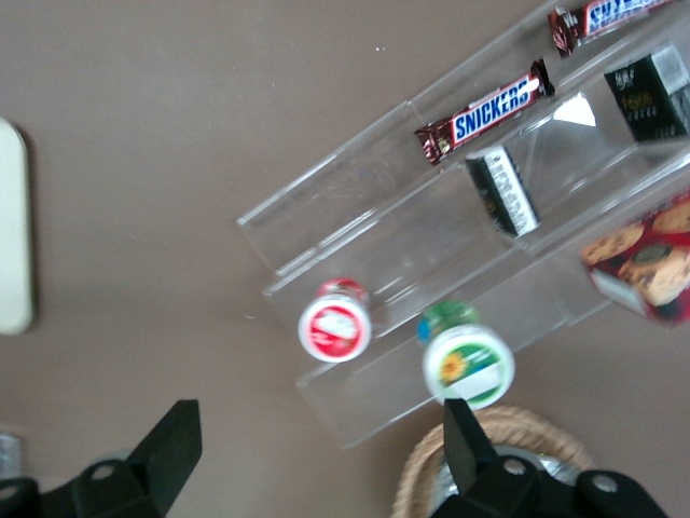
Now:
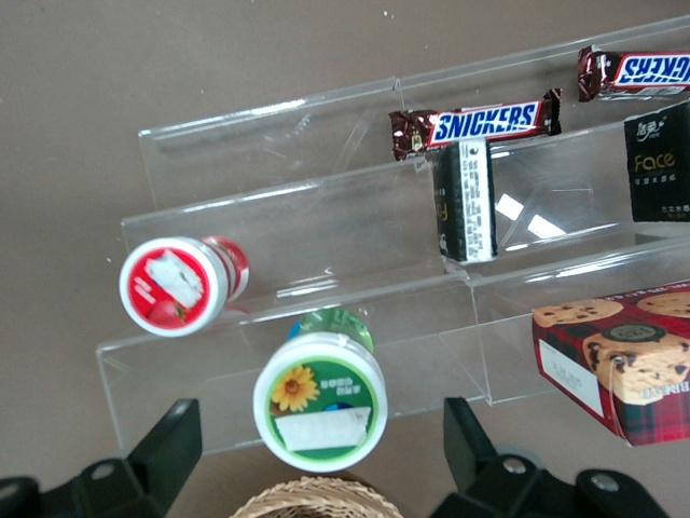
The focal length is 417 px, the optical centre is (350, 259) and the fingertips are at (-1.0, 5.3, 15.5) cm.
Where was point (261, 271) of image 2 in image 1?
[370, 288]
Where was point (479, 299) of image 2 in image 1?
[539, 257]
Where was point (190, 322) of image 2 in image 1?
[355, 347]
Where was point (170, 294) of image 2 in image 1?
[338, 335]
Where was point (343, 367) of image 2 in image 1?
[474, 346]
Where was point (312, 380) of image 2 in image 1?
[458, 359]
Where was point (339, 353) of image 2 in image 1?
[467, 339]
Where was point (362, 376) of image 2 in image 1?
[487, 346]
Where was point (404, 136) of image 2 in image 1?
[432, 144]
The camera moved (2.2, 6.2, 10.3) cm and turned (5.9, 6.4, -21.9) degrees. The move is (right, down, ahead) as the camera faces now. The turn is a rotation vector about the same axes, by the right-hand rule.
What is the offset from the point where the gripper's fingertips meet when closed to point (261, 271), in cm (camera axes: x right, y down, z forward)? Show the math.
Same point in image 1: (370, 288)
Lens distortion: small
With the camera's turn undone = (370, 288) rotated by (-5.9, -6.4, 21.9) degrees = (304, 327)
Disparity in y = 327 − 271 = 56 px
Pixels from centre = 327 − 259 = 68 px
Depth = (focal length × move down − pixels from centre × move ahead) ÷ disparity = (417 × 6.2 − 68 × 10.3) ÷ 56 = (2585.4 − 700.4) ÷ 56 = 1885 ÷ 56 = 33.7 cm
Right of the camera = (x − centre x) × depth ÷ focal length = (261 − 350) × 33.7 ÷ 417 = -7.2 cm
Down from the camera = (y − centre y) × depth ÷ focal length = (271 − 259) × 33.7 ÷ 417 = 1.0 cm
Offset = (right, down, depth) − fingertips = (-7.2, 1.0, 33.7) − (-1.0, 5.3, 15.5) = (-6.2, -4.3, 18.2) cm
Would closing now pinch that exact spot? no
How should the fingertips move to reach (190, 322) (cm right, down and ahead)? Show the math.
Same point in image 1: (355, 347)
Lens distortion: small
With the camera's turn undone = (355, 347) rotated by (-5.9, -6.4, 21.9) degrees = (266, 379)
Disparity in x = 266 − 190 = 76 px
Pixels from centre = 266 − 350 = -84 px
Depth = (focal length × move right − pixels from centre × move ahead) ÷ disparity = (417 × 2.2 − (-84) × 10.3) ÷ 76 = (917.4 − (-865.2)) ÷ 76 = 1782.6 ÷ 76 = 23.5 cm
Right of the camera = (x − centre x) × depth ÷ focal length = (190 − 350) × 23.5 ÷ 417 = -9.0 cm
Down from the camera = (y − centre y) × depth ÷ focal length = (322 − 259) × 23.5 ÷ 417 = 3.6 cm
Offset = (right, down, depth) − fingertips = (-9.0, 3.6, 23.5) − (-1.0, 5.3, 15.5) = (-8.0, -1.7, 8.0) cm
Would closing now pinch that exact spot? no
